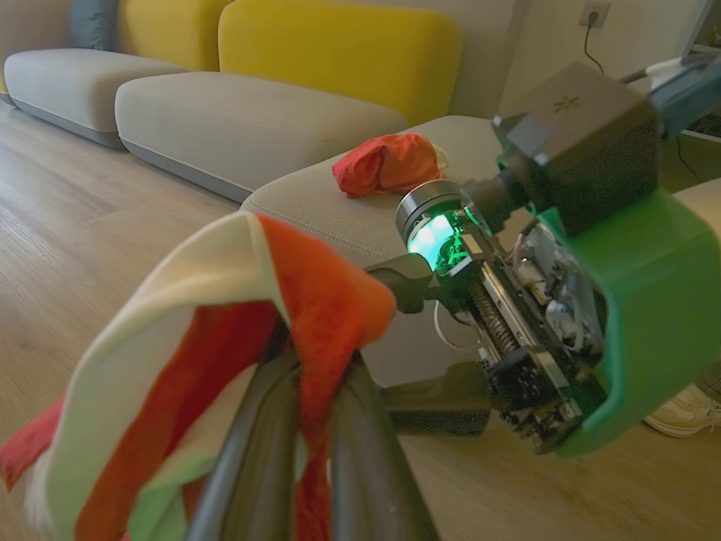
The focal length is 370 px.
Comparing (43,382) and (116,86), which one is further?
(116,86)

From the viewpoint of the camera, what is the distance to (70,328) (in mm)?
777

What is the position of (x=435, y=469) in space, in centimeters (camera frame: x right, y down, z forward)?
(12.8, 34.6, 66.3)

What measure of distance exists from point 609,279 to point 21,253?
1351mm

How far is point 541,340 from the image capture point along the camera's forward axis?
16.5cm

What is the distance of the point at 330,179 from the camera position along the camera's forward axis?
690 millimetres

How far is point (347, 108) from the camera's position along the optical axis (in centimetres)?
124.7

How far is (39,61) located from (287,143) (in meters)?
1.72

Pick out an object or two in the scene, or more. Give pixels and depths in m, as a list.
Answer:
- sofa [333,52]: 1.432 m

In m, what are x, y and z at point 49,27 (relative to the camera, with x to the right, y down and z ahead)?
(-1.922, -1.510, 1.977)

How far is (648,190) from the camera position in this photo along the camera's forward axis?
123 mm

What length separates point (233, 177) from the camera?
120.5 centimetres

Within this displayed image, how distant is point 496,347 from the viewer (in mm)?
184

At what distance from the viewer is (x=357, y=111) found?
48.20 inches

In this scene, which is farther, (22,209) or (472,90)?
(472,90)

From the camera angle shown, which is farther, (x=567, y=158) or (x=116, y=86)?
(x=116, y=86)

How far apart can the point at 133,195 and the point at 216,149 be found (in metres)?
0.41

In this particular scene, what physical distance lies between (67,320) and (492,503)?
3.138 ft
